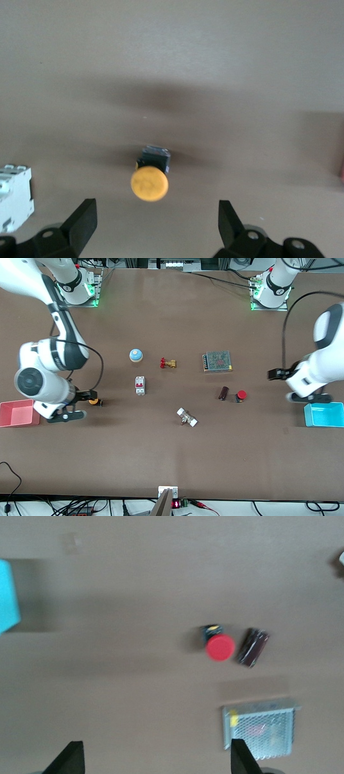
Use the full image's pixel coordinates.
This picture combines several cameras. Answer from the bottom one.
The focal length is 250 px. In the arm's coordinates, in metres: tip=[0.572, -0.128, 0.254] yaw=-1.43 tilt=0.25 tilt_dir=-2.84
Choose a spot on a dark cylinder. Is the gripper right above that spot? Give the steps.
Dark cylinder: at (254, 647)
Spot straight below the gripper: (161, 637)
Offset right in the image ≈ 0.150 m
Offset up in the image ≈ -0.014 m
Image right, in the arm's axes = (cos(yaw), sin(yaw)) = (cos(-1.43), sin(-1.43)) = (0.140, -0.990)
Image up, in the arm's axes = (-sin(yaw), cos(yaw)) = (0.990, 0.140)
Move = offset right · image right + offset up · image up = 0.150 · (0.140, -0.990) + (-0.014) · (0.990, 0.140) = (0.007, -0.150) m
New position = tip + move = (0.572, -0.128) + (0.007, -0.150) = (0.579, -0.278) m
Distance to move = √(0.007² + (-0.150)²) = 0.150 m
Lined up (within 0.02 m)? 0.150 ≥ 0.02, so no
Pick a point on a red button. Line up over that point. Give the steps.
Red button: at (219, 645)
Spot straight below the gripper: (161, 637)
Offset right in the image ≈ 0.081 m
Offset up in the image ≈ 0.007 m (as if seen from straight overhead; perspective puts the point's pixel below the landing spot)
Image right, in the arm's axes = (cos(yaw), sin(yaw)) = (cos(-1.43), sin(-1.43)) = (0.140, -0.990)
Image up, in the arm's axes = (-sin(yaw), cos(yaw)) = (0.990, 0.140)
Move = offset right · image right + offset up · image up = 0.081 · (0.140, -0.990) + 0.007 · (0.990, 0.140) = (0.018, -0.079) m
New position = tip + move = (0.572, -0.128) + (0.018, -0.079) = (0.590, -0.207) m
Distance to move = √(0.018² + (-0.079)²) = 0.081 m
Lined up to begin with (within 0.02 m)? 0.081 ≥ 0.02, so no
